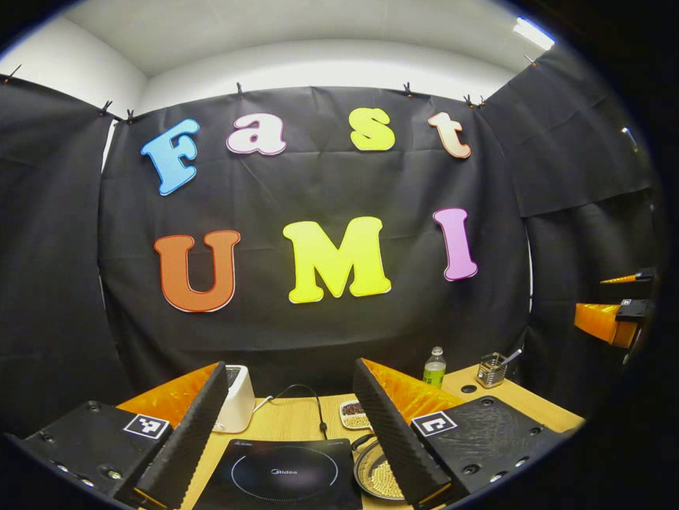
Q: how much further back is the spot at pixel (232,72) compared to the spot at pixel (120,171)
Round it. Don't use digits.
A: twenty-one centimetres
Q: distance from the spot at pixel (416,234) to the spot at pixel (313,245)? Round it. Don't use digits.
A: thirty-eight centimetres
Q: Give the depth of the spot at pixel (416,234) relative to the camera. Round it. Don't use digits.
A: eighty-eight centimetres
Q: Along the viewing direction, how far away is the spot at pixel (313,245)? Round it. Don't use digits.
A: eighty centimetres
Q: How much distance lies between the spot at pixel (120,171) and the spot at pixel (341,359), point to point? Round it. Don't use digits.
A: one hundred seventeen centimetres
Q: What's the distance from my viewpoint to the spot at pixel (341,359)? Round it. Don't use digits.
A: seventy-eight centimetres
